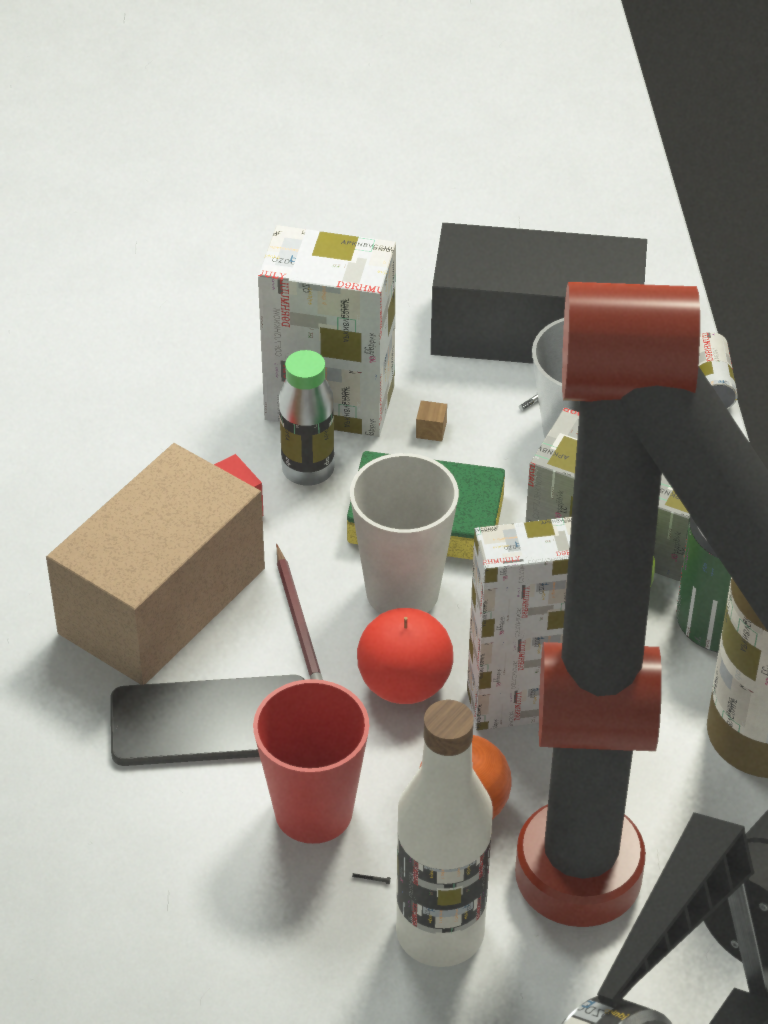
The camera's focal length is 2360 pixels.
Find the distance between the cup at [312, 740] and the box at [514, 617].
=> I'd say 0.17 m.
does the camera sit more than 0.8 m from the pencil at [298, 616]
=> yes
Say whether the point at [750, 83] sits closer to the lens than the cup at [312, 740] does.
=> no
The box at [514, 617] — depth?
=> 1.62 m or so.
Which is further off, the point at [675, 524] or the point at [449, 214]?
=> The point at [449, 214] is farther.
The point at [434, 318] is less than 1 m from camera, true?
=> no
